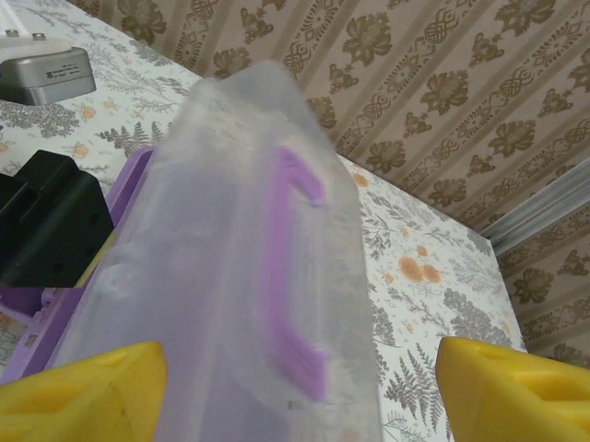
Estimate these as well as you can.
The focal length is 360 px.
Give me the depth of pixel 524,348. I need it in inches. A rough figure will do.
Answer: 20 in.
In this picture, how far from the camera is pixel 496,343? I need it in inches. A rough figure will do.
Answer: 19 in.
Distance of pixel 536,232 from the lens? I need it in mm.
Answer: 644 mm.
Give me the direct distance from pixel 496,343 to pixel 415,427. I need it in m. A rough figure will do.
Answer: 0.22 m.
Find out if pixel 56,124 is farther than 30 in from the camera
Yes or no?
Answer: No.
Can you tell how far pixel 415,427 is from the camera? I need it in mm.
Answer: 347 mm.
